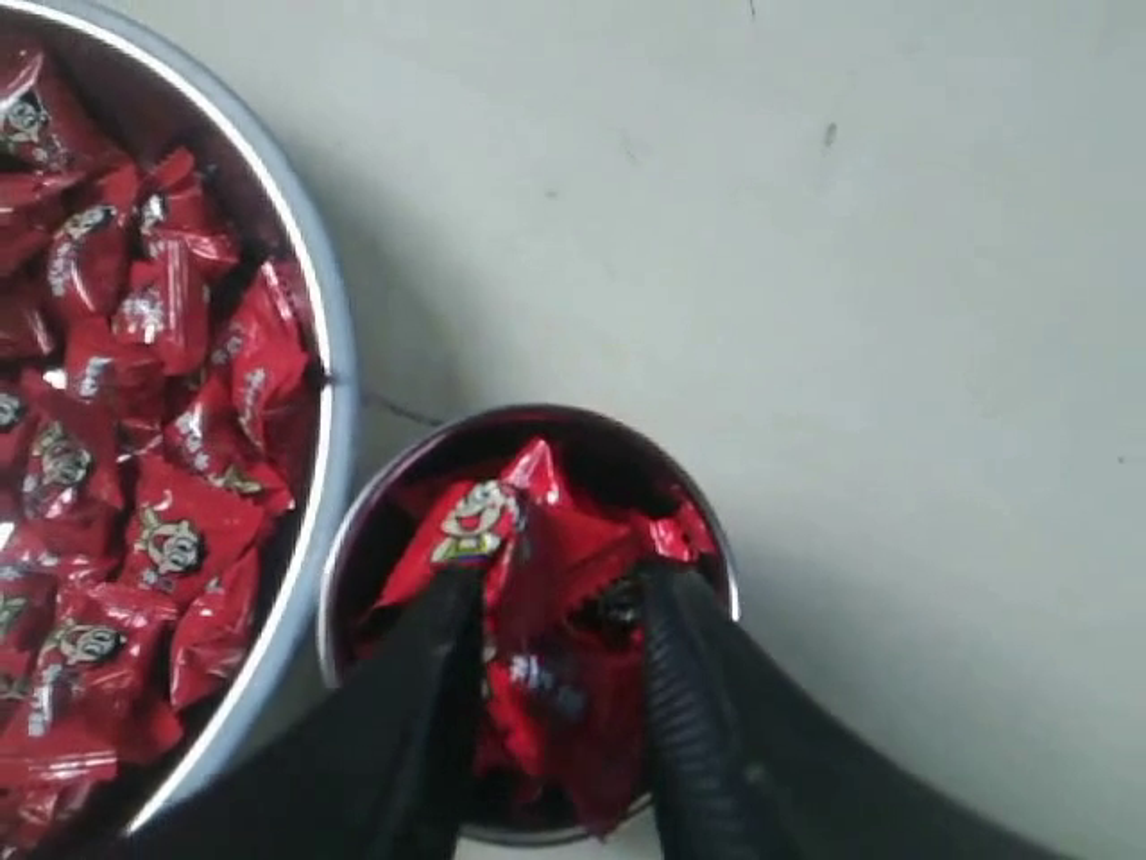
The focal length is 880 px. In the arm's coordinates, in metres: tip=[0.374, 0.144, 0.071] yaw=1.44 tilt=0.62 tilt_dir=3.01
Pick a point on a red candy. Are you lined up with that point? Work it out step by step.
Red candy: at (188, 529)
Spot straight below the gripper: (564, 627)
Error right in the image ≈ -0.081 m
Error up in the image ≈ 0.021 m
Image right, in the arm's axes = (cos(yaw), sin(yaw)) = (cos(1.44), sin(1.44)) = (0.130, 0.991)
Image up, in the arm's axes = (-sin(yaw), cos(yaw)) = (-0.991, 0.130)
Move = error right × image right + error up × image up = -0.081 × (0.130, 0.991) + 0.021 × (-0.991, 0.130) = (-0.031, -0.078) m
Target = tip + move = (0.374, 0.144) + (-0.031, -0.078) = (0.343, 0.066) m
Length of the move = √((-0.031)² + (-0.078)²) = 0.084 m
Lined up (within 0.02 m)? 0.084 ≥ 0.02, so no
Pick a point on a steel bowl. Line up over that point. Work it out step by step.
Steel bowl: at (149, 94)
Spot straight below the gripper: (564, 627)
Error right in the image ≈ -0.103 m
Error up in the image ≈ 0.126 m
Image right, in the arm's axes = (cos(yaw), sin(yaw)) = (cos(1.44), sin(1.44)) = (0.130, 0.991)
Image up, in the arm's axes = (-sin(yaw), cos(yaw)) = (-0.991, 0.130)
Move = error right × image right + error up × image up = -0.103 × (0.130, 0.991) + 0.126 × (-0.991, 0.130) = (-0.138, -0.086) m
Target = tip + move = (0.374, 0.144) + (-0.138, -0.086) = (0.236, 0.058) m
Length of the move = √((-0.138)² + (-0.086)²) = 0.163 m
Lined up before moving (within 0.02 m)? 0.163 ≥ 0.02, so no
